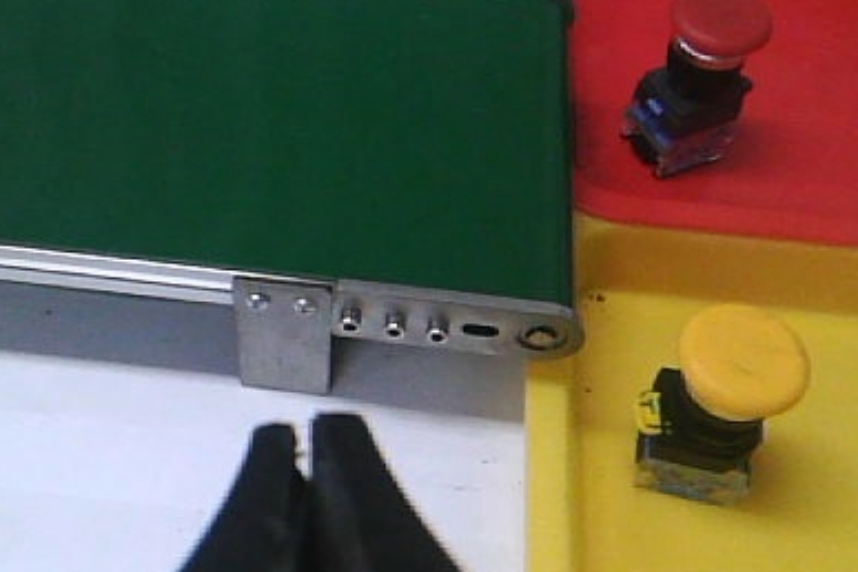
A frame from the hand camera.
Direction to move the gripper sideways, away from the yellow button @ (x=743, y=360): left.
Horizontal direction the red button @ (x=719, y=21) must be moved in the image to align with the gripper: left.
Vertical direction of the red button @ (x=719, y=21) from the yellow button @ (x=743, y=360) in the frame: up
